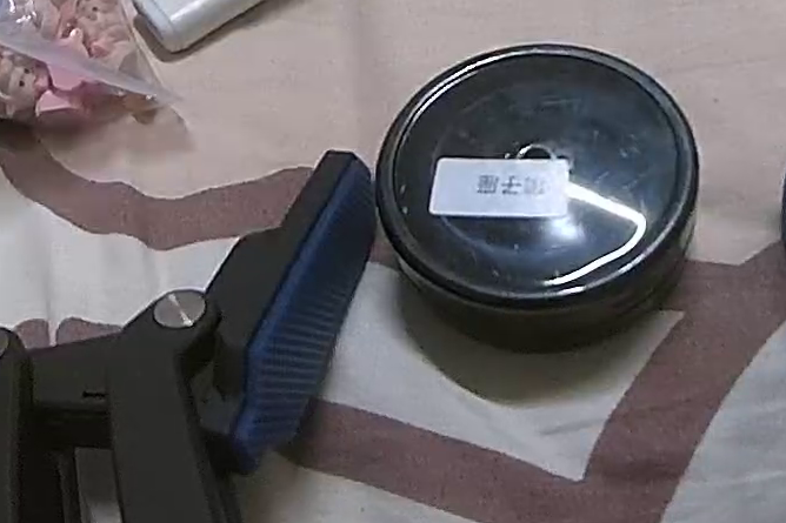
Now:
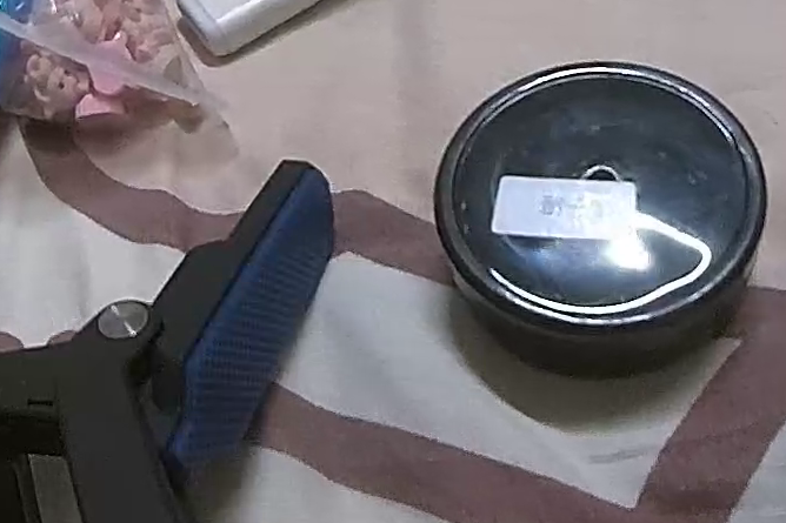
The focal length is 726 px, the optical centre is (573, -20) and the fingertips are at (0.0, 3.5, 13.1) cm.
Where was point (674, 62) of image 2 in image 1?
[614, 45]
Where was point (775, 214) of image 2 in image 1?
[717, 192]
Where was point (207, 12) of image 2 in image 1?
[161, 9]
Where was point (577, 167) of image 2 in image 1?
[512, 146]
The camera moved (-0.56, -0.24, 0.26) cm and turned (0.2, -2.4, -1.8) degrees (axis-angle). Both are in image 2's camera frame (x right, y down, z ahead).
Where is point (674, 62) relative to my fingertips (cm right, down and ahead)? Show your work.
In image 1: (614, 45)
Lens distortion: small
Without the rotation = (614, 45) rotated by (-0.2, 2.4, 1.8) degrees = (642, 50)
Parallax in x = 642 - 674 = -32 px
Pixels from centre = 642 - 573 = 69 px
Depth = (focal length * move right - pixels from centre * move ahead) / parallax = (726 * (-0.56) - 69 * 0.26) / (-32) = (-406.56 - 17.94) / (-32) = -424.5 / (-32) = 13.3 cm
Right of the camera = (x - centre x) * depth / focal length = (674 - 573) * 13.3 / 726 = 1.9 cm
Down from the camera = (y - centre y) * depth / focal length = (62 - (-20)) * 13.3 / 726 = 1.5 cm
From the fingertips = (right, down, depth) - fingertips = (1.9, 1.5, 13.3) - (0.0, 3.5, 13.1) = (1.9, -2.0, 0.2) cm
Would closing now pinch that exact spot? no
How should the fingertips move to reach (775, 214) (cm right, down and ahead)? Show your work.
In image 1: (717, 192)
Lens distortion: too large to triangulate
Depth ≈ 11.3 cm
Right of the camera ≈ 3.4 cm
Down from the camera ≈ 3.9 cm
From the fingertips = (right, down, depth) - fingertips = (3.4, 3.9, 11.3) - (0.0, 3.5, 13.1) = (3.4, 0.4, -1.8) cm
Would closing now pinch that exact spot? maybe
